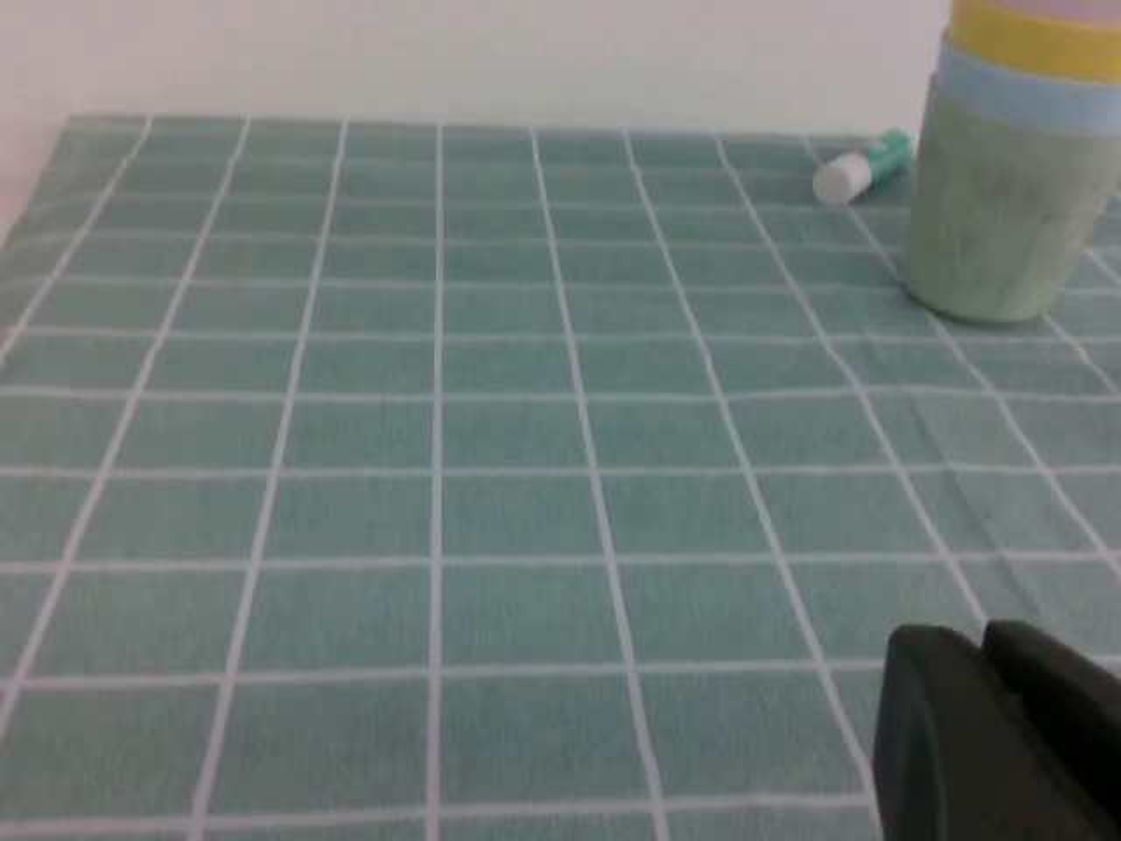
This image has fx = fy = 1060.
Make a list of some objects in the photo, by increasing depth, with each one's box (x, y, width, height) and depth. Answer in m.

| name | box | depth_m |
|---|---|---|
| green cup | [902, 86, 219, 238] | 0.386 |
| green and white tube | [813, 130, 101, 75] | 0.505 |

